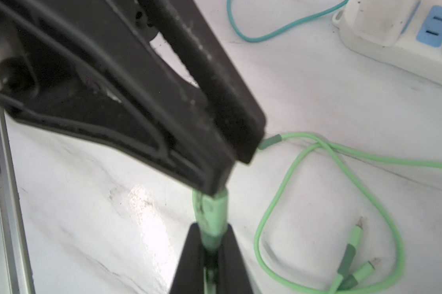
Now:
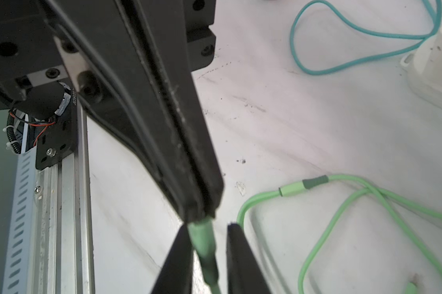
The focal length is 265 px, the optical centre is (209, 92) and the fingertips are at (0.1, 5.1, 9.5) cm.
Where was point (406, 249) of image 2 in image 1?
[352, 195]
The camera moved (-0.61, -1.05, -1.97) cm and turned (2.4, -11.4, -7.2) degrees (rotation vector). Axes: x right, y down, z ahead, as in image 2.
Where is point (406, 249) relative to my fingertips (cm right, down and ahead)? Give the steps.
In image 1: (352, 195)
Lens distortion: small
Corrected for the turn = (352, 195) rotated by (-2.4, 11.4, 7.2) degrees = (415, 247)
Disparity in x = 415 − 406 = 9 px, too small to triangulate
Depth by eye ≈ 18.7 cm
Right of the camera ≈ 13.9 cm
Down from the camera ≈ 10.4 cm
Offset = (right, down, depth) − fingertips = (13.9, 10.4, 18.7) − (0.1, 5.1, 9.5) = (13.8, 5.3, 9.2) cm
Between the fingers? no
